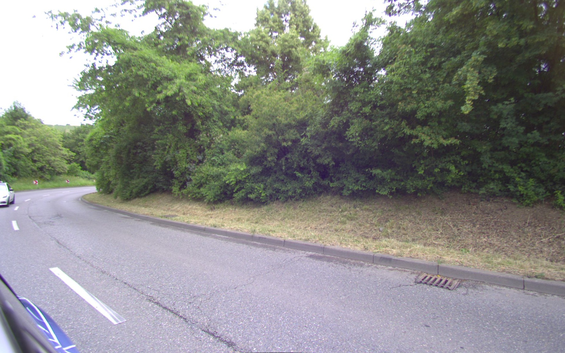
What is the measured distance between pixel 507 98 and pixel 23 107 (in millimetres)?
65578

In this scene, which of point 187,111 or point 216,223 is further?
point 187,111

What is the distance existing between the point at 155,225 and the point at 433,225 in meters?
8.22

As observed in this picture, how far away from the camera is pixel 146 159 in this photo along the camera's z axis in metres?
18.6

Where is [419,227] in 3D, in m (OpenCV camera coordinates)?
(3.05, 1.08, 6.32)

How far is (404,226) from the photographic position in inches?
257

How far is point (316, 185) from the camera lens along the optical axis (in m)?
9.06

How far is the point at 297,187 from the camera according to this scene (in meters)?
9.14

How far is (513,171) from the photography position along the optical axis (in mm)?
6008

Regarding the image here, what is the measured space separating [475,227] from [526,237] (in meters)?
0.80

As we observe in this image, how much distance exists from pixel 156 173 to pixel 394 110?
46.7 feet

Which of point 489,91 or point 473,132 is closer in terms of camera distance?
point 489,91

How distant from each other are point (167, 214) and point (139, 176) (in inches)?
318

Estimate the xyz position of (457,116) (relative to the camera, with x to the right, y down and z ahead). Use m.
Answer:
(4.29, -1.38, 7.03)

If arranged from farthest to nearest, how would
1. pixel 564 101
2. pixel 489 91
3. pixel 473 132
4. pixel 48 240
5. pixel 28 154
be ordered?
pixel 28 154 > pixel 48 240 > pixel 473 132 > pixel 564 101 > pixel 489 91

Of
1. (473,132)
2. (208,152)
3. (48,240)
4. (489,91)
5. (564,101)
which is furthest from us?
(208,152)

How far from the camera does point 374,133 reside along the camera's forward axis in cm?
702

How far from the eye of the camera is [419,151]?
6819mm

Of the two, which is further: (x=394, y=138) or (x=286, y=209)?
(x=286, y=209)

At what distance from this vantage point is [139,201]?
17553 mm

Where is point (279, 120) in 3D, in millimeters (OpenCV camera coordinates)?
(33, -1548, 8492)

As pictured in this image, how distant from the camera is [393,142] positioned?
276 inches

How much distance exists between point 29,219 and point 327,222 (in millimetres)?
12310
